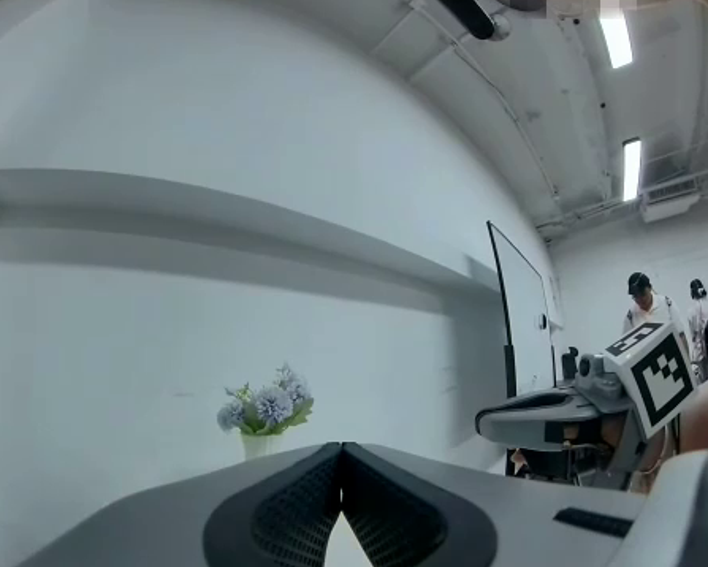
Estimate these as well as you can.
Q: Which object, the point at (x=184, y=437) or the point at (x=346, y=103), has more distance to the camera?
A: The point at (x=346, y=103), by depth.
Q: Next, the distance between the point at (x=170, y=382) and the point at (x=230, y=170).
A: It comes to 0.537 m.
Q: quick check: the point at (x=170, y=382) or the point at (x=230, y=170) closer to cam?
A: The point at (x=170, y=382), I think.
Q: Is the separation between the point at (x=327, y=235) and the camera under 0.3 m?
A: Nope
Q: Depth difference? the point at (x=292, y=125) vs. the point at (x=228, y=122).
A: The point at (x=292, y=125) is farther by 0.151 m.
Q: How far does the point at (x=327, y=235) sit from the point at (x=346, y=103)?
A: That's roughly 0.708 m.
